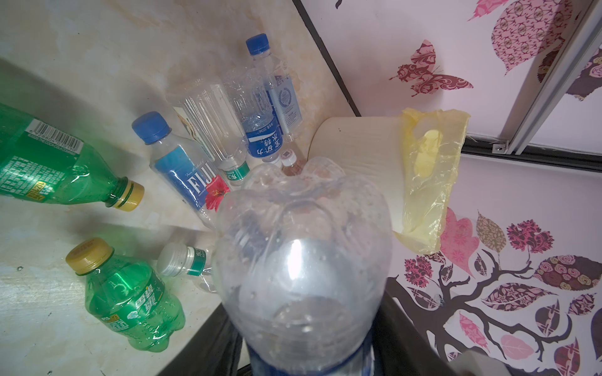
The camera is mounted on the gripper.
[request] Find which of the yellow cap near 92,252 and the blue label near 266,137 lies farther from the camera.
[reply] the blue label
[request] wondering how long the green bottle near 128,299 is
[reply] 14.9 cm
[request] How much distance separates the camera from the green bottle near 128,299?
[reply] 22.5 cm
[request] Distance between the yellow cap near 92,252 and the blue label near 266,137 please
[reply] 23.2 cm
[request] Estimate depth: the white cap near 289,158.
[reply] 41.2 cm
